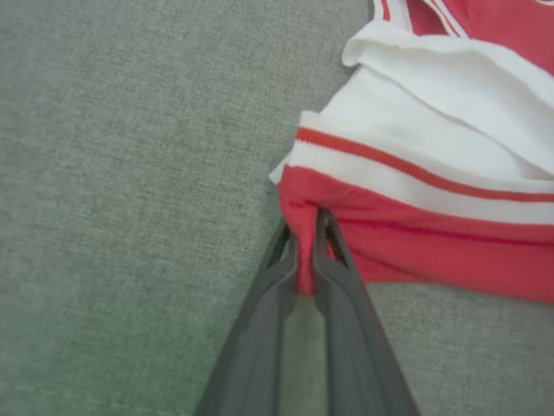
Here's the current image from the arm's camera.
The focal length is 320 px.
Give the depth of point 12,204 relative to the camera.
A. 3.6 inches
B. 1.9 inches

A

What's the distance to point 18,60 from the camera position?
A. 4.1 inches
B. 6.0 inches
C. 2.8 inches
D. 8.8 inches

A

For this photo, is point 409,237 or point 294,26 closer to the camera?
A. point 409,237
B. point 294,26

A

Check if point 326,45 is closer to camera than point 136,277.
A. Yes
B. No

B

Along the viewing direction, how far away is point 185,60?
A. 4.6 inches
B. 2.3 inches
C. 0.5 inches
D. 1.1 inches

A

